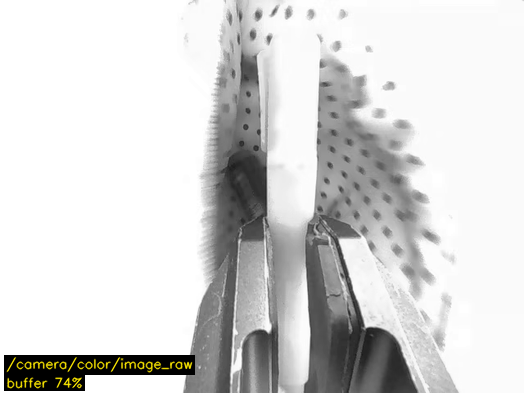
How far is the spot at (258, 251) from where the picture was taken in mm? 75
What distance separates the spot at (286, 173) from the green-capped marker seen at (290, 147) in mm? 8
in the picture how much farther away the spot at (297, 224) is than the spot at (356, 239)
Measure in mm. 21
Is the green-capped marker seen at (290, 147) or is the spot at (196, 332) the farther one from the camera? green-capped marker seen at (290, 147)
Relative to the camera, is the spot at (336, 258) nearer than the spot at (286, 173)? yep
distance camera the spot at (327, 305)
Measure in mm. 64
